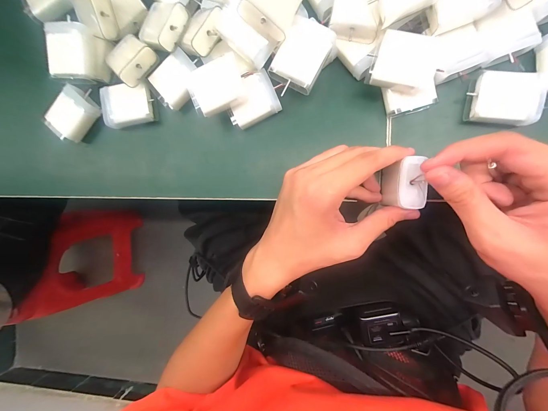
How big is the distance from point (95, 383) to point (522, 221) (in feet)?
5.627

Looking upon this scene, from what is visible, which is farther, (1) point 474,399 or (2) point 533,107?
(1) point 474,399

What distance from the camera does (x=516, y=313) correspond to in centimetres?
21.8

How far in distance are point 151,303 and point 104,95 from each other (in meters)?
1.543

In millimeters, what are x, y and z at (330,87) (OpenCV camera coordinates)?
(58, -121, 245)

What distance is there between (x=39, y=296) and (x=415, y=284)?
101.2cm

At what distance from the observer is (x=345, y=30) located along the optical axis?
0.209 metres

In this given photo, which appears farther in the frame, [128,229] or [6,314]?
[128,229]

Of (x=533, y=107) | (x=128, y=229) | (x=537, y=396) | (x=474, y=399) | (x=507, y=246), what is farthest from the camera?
(x=128, y=229)

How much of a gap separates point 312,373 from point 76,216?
82.1 cm

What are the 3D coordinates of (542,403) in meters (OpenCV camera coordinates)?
(0.271, 0.200, 0.240)

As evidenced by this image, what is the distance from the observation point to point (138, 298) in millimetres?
1427

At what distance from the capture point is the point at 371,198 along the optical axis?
0.228 meters

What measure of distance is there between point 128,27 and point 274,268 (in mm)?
291

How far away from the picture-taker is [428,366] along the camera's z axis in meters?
0.345

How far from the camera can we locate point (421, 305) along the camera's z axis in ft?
1.267

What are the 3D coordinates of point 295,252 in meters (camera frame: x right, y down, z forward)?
(0.018, 0.039, 0.200)

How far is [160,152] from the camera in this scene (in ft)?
0.861

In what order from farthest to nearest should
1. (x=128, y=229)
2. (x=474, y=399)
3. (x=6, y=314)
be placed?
(x=128, y=229) > (x=6, y=314) > (x=474, y=399)

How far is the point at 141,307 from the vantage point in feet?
4.932

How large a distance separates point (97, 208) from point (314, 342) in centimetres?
83.3

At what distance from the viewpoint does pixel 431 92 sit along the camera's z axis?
216 mm

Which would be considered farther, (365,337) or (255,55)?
(365,337)
